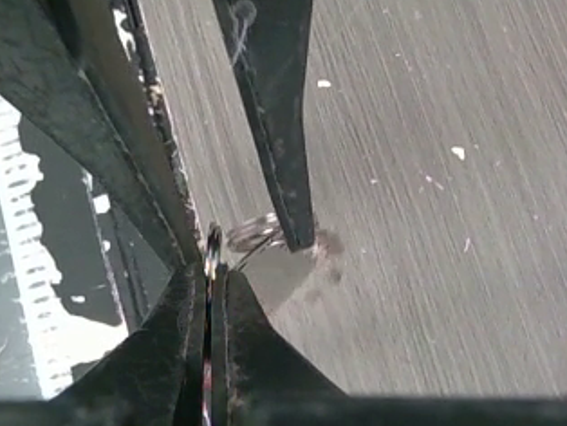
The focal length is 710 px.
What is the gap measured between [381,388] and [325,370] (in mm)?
39

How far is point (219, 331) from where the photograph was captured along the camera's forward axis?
4.10 inches

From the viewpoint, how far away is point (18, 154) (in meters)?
0.51

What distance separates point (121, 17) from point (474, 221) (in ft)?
0.97

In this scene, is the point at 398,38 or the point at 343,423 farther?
the point at 398,38

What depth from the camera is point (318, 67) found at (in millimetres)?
519

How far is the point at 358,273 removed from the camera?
1.635ft

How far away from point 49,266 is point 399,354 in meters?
0.25

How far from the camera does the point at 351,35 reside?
0.52m

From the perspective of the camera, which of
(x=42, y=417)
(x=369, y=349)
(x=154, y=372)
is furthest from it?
(x=369, y=349)

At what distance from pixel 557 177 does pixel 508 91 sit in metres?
0.07

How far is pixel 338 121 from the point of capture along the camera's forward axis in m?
0.51

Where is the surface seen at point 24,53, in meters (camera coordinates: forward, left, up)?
(0.105, 0.040, 0.025)

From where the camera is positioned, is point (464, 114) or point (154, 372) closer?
point (154, 372)

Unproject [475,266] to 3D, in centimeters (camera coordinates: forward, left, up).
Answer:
(49.8, -13.0, -3.6)

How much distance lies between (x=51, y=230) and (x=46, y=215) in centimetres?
1.1

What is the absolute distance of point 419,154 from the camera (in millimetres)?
509

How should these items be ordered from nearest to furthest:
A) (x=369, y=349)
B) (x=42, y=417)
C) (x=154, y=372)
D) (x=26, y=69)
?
(x=42, y=417) → (x=154, y=372) → (x=26, y=69) → (x=369, y=349)

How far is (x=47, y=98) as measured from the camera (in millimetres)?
113

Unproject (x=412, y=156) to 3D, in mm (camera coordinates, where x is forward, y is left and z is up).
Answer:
(509, -90, 40)

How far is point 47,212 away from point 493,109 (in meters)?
0.33

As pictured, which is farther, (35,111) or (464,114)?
(464,114)

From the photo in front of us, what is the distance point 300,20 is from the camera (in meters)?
0.12
